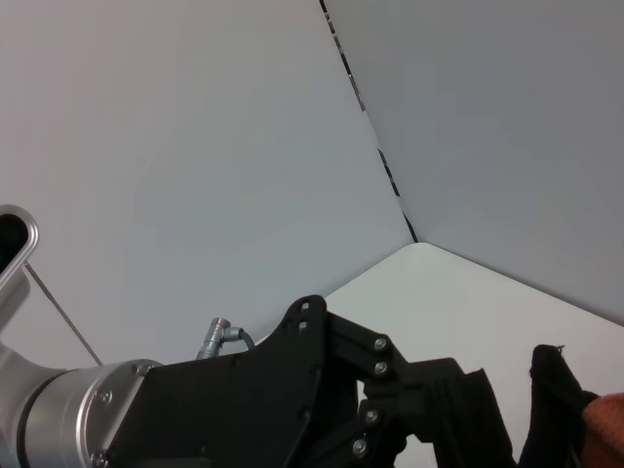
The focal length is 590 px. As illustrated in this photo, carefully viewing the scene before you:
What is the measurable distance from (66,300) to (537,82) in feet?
1.642

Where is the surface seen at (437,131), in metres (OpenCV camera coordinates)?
(0.118, -0.104, 0.588)

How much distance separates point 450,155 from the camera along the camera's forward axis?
1.940 ft

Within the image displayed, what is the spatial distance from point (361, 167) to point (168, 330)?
0.987ft

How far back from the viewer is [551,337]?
1.654 ft

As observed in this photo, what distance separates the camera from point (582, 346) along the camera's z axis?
481 millimetres

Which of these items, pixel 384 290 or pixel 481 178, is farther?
pixel 384 290

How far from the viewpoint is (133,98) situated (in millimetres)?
599

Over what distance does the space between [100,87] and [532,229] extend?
0.432 meters

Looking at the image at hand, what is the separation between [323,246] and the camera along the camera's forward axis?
0.736m

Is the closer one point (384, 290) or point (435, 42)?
point (435, 42)

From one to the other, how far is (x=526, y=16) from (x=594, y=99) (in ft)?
0.242

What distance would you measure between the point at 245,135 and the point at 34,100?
0.686ft

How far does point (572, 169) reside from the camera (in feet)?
1.453

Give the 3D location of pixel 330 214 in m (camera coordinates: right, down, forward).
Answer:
(0.014, -0.025, 0.729)

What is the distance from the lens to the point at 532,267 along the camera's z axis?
568 millimetres

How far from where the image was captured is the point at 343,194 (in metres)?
0.729

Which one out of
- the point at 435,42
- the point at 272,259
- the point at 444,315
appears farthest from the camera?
the point at 272,259

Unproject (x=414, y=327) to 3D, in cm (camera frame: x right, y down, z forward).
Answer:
(9.8, 9.4, 60.3)

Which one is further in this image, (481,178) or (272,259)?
(272,259)

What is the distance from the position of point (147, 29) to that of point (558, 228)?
0.427 m

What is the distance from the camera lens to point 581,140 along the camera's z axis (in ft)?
1.374

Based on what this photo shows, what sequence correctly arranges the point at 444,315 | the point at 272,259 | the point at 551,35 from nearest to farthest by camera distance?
the point at 551,35 → the point at 444,315 → the point at 272,259
